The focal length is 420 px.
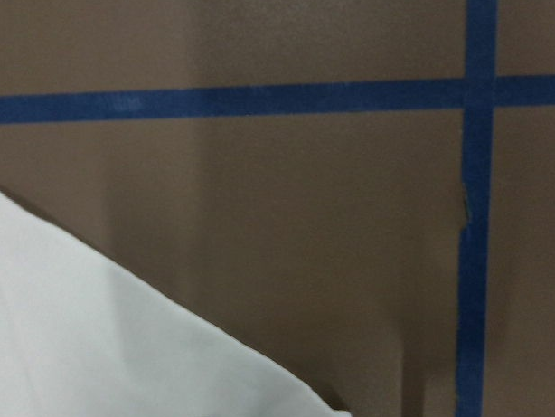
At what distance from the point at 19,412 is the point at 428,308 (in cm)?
16.4

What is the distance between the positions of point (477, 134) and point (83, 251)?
0.483 ft

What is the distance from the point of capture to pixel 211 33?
0.474ft

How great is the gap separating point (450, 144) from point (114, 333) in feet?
0.463

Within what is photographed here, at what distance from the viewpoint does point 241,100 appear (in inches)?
5.78

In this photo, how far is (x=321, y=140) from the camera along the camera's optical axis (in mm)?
147

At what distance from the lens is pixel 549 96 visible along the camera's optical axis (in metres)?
0.142

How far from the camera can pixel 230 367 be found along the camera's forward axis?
158 millimetres

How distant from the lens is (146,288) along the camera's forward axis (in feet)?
0.511

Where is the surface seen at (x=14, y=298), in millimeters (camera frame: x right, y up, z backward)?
(-101, -34, -159)

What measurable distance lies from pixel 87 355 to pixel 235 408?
60 millimetres

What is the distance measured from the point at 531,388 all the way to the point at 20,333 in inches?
7.67

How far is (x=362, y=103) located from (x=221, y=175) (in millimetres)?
56

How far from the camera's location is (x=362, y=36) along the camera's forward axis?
0.466 feet

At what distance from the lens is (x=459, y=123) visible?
144mm

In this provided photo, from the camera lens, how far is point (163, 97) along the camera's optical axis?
14.8 cm

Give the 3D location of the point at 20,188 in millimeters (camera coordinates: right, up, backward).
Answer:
(-96, 7, -155)

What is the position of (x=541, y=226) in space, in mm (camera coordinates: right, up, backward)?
(93, -6, -148)
